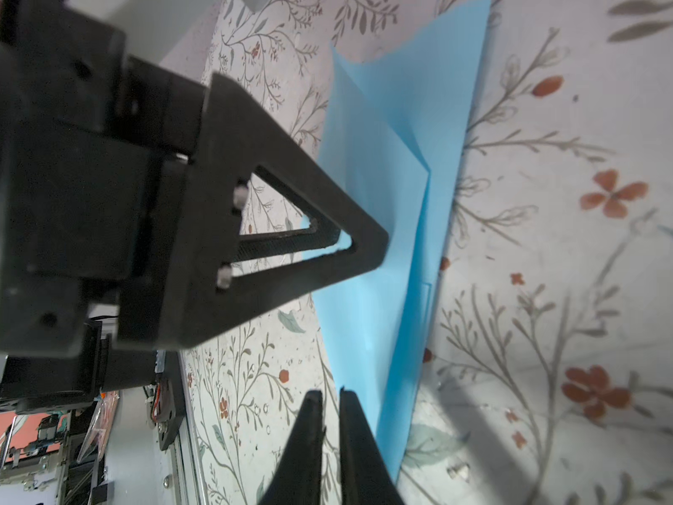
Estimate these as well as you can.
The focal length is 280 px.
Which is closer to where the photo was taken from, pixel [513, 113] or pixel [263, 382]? pixel [513, 113]
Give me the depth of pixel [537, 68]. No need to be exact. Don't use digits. nine centimetres
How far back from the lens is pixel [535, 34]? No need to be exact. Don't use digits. ten centimetres
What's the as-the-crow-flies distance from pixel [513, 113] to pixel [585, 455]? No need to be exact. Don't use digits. ten centimetres
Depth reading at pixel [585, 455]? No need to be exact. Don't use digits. eight centimetres
